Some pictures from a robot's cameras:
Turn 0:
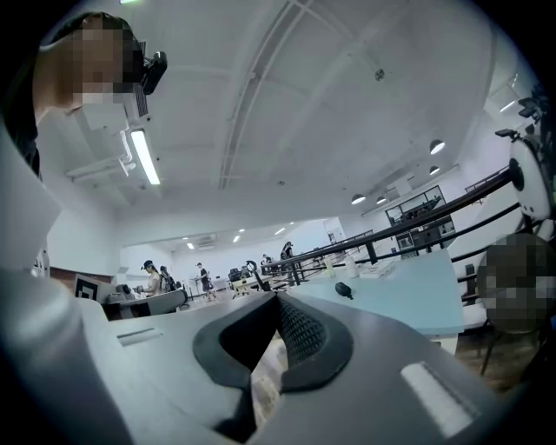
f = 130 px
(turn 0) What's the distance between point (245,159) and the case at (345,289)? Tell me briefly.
339 centimetres
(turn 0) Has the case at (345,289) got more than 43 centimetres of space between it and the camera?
yes
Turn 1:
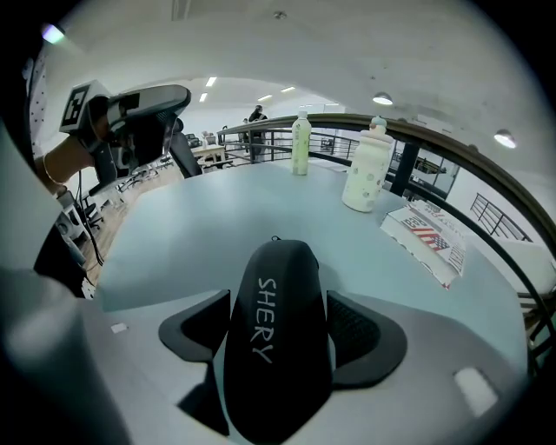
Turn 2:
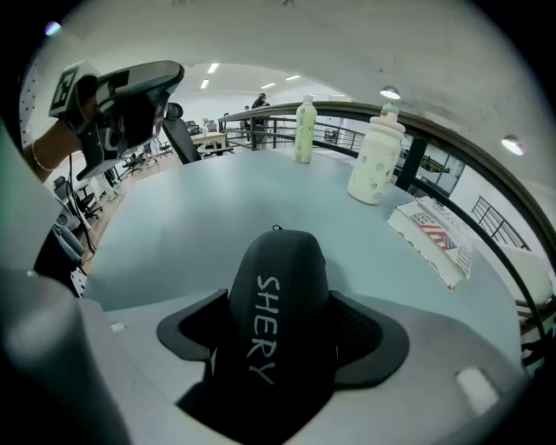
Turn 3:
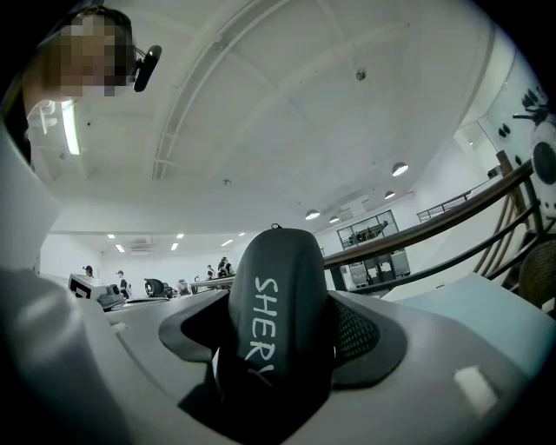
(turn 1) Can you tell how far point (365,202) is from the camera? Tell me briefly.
Looks like 25 centimetres.
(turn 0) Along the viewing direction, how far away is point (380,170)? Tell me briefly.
455 centimetres, roughly.
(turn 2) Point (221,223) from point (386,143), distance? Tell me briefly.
Straight line: 31 centimetres.
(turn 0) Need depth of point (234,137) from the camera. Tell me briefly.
About 228 centimetres.
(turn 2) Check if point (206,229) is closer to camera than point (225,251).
no
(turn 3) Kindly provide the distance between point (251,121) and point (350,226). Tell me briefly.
661 centimetres or so.
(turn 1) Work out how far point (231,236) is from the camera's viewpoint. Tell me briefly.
21 centimetres or so.
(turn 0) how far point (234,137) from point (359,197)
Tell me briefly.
About 426 centimetres, straight-line.
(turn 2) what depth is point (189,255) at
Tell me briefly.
15 centimetres.
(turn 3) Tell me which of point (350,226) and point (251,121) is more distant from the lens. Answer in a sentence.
Point (350,226) sits farther back.
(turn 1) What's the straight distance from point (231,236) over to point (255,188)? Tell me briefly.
Somewhere around 20 centimetres.
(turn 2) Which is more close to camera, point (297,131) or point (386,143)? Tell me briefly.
Point (386,143), I think.
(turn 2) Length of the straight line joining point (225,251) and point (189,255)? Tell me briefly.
~5 centimetres
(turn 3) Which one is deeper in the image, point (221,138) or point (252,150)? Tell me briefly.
Probably point (252,150).
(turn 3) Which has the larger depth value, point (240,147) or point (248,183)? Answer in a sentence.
Point (248,183), it's more distant.
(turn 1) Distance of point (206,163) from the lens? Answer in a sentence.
I'd estimate 298 centimetres.
